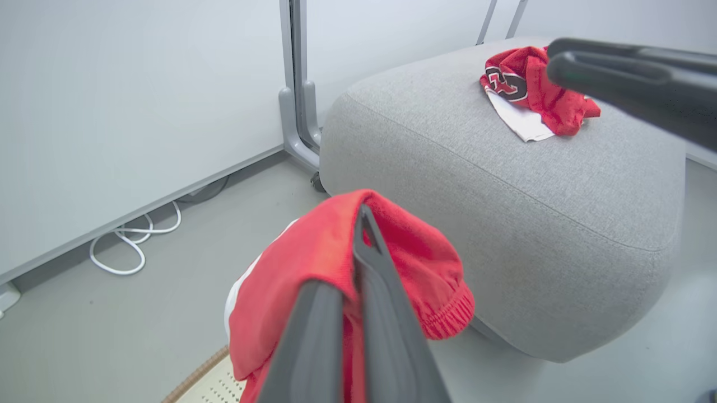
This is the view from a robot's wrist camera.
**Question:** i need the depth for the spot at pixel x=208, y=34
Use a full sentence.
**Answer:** The z-distance from the camera to the spot at pixel x=208, y=34 is 510 mm.

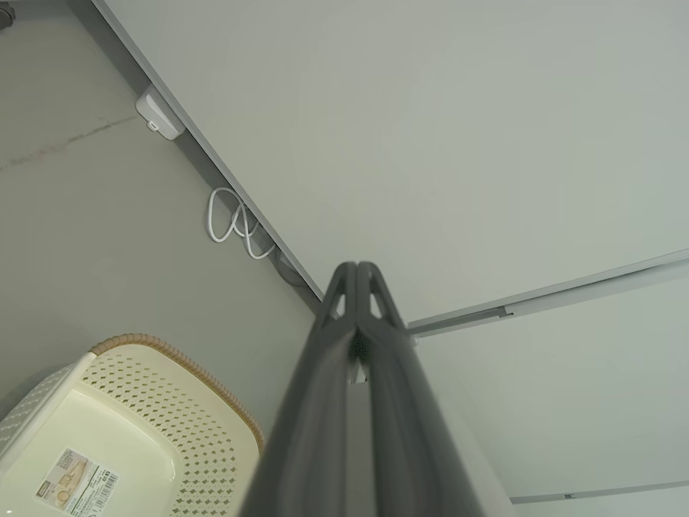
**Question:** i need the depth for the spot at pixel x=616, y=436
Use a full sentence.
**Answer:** The z-distance from the camera to the spot at pixel x=616, y=436 is 1093 mm.

